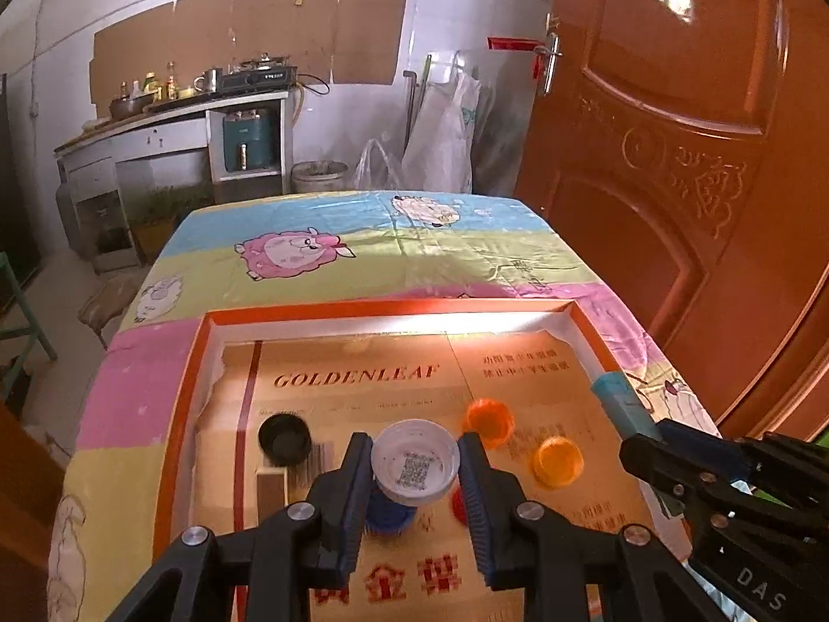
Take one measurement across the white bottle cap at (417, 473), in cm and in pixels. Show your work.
True span: about 3.0 cm
Endpoints: (407, 419), (424, 504)
Span in the image = sqrt((424 - 407)^2 + (504 - 419)^2) = 87 px
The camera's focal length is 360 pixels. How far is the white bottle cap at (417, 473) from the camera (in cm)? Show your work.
Depth = focal length * true span / span in the image = 360 * 3.0 / 87 = 12.4 cm
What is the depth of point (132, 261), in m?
1.35
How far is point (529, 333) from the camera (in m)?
0.29
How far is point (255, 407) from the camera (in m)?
0.21
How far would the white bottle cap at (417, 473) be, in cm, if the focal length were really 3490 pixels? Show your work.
Depth = focal length * true span / span in the image = 3490 * 3.0 / 87 = 120.3 cm
